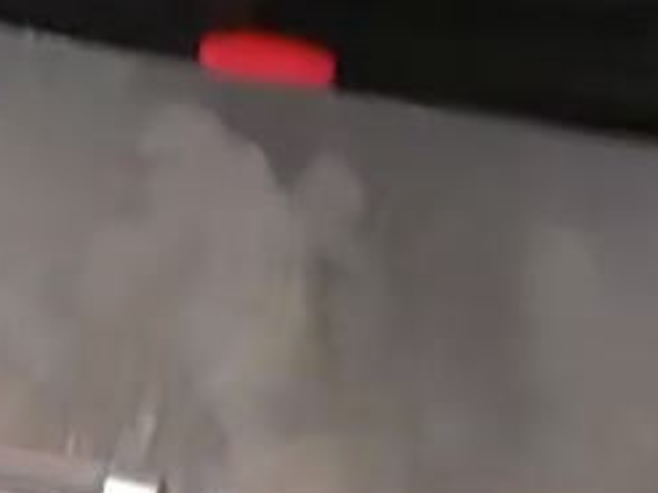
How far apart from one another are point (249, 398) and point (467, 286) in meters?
0.058

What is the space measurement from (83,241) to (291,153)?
0.054 m

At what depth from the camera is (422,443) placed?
0.379m

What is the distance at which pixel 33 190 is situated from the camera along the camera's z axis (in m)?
0.397

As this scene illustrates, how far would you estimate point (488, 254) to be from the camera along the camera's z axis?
0.393 meters

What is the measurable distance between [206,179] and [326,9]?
0.488ft

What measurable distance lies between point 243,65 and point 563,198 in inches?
4.13

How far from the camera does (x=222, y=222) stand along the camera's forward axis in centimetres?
39.3

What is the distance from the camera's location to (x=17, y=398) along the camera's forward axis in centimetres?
38.4

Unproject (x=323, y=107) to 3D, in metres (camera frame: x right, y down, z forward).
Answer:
(-0.001, -0.034, 0.400)

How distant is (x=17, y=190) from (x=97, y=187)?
0.063 ft

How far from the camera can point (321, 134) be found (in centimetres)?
39.8

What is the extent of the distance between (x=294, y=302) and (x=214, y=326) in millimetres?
20

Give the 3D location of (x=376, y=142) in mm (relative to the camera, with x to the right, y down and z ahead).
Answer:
(12, -25, 398)

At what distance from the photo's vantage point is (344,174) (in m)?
0.394

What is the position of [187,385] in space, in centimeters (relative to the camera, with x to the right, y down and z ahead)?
(-3.3, 3.2, 38.3)

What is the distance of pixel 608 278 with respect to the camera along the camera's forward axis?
1.284ft

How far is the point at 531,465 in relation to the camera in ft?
1.242
